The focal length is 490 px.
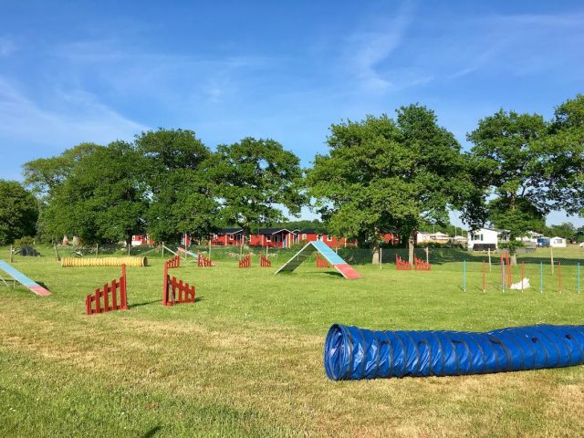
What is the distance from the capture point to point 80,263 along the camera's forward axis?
104 ft

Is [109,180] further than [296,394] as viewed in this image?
Yes

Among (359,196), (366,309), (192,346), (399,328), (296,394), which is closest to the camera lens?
(296,394)

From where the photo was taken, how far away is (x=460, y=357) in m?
6.18

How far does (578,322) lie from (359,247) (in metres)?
38.4

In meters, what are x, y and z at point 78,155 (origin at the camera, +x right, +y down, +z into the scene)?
(-31.66, -9.38, 72.00)

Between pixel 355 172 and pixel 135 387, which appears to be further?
pixel 355 172

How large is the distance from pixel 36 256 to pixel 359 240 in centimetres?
2937

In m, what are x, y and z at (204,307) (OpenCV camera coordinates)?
(-2.23, 2.28, 12.48)

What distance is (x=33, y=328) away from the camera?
9328mm

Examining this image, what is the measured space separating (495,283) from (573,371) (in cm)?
1471

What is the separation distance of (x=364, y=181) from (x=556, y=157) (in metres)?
13.6

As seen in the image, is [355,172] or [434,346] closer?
[434,346]

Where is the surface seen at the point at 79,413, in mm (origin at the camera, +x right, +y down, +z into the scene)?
(-2118, 1945, 4859)

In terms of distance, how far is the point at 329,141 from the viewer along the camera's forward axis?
3875cm

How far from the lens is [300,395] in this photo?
5.59 meters

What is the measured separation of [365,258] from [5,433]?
3581 centimetres

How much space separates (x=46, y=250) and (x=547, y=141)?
52.2 metres

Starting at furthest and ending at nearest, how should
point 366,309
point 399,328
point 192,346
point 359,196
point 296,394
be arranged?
point 359,196
point 366,309
point 399,328
point 192,346
point 296,394

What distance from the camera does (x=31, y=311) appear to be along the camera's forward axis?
1148 cm

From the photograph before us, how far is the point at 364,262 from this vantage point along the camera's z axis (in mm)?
38188

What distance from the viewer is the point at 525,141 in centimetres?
3647

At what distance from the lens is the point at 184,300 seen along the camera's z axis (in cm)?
1345
